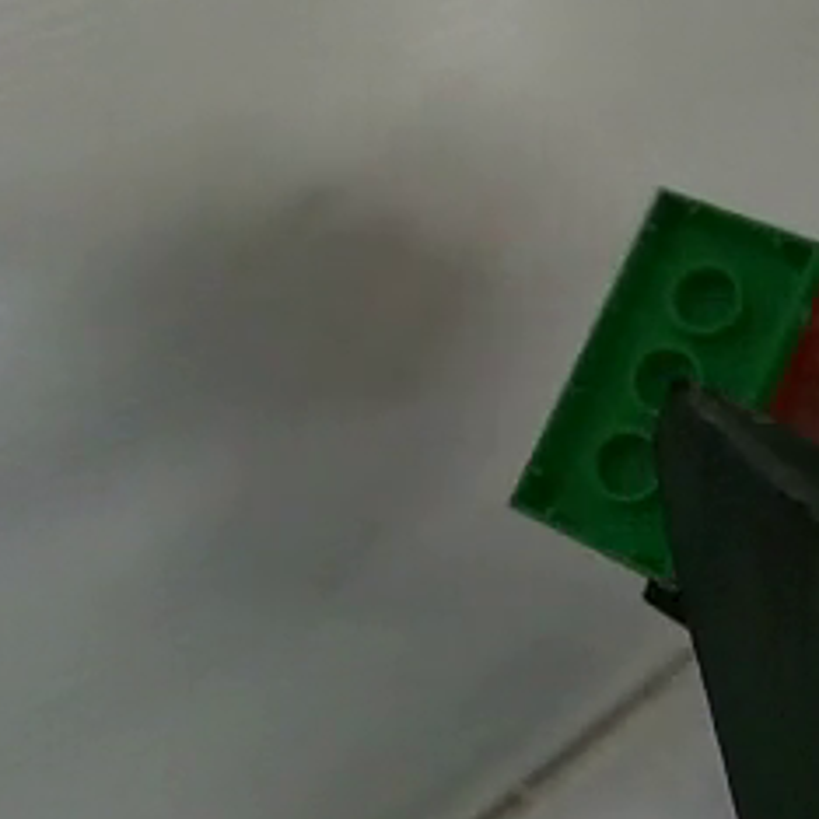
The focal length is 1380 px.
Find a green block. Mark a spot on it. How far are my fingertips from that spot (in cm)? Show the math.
Where the fingertips would meet: pixel (259, 414), depth ≈ 14.9 cm
Green block: pixel (708, 309), depth ≈ 23.9 cm
Ahead = object depth - fingertip depth = 23.9 - 14.9 = 9.0 cm
Right of the fingertips ≈ 7.4 cm
Down from the fingertips ≈ -0.7 cm
Total distance = sqrt(ahead^2 + right^2 + down^2) = sqrt(9.0^2 + 7.4^2 + (-0.7)^2) = 11.7 cm
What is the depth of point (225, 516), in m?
0.289
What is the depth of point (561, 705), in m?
0.398
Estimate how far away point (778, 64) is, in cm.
37.1
